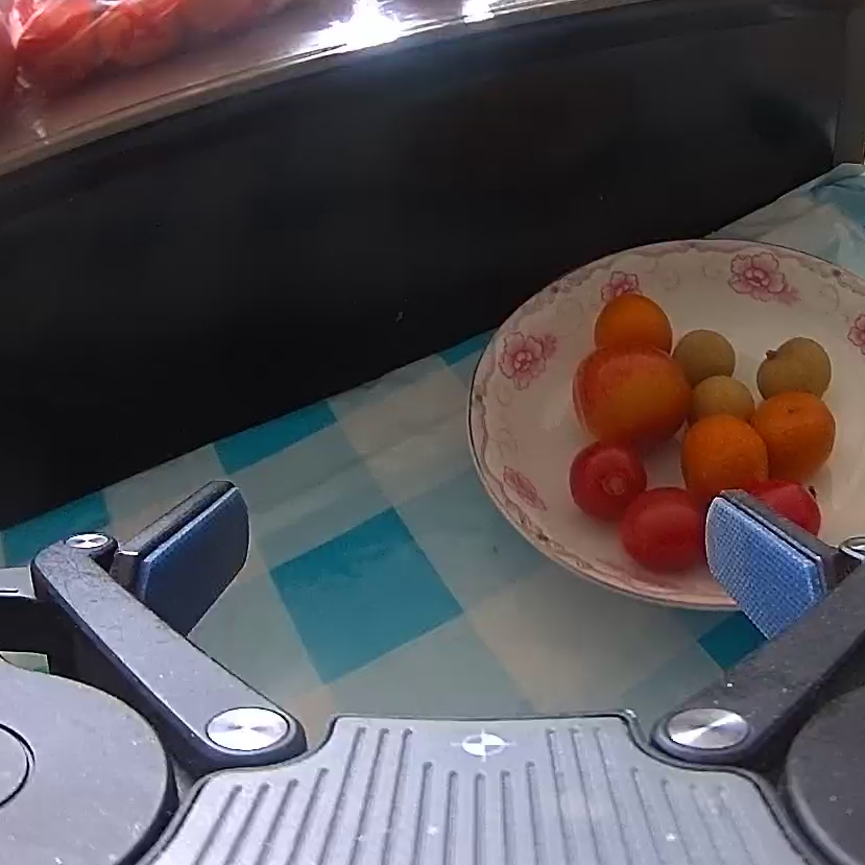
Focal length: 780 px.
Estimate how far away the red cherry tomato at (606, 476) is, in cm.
25.0
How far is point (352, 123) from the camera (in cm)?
28.0
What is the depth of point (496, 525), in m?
0.271
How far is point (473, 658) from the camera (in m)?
0.230
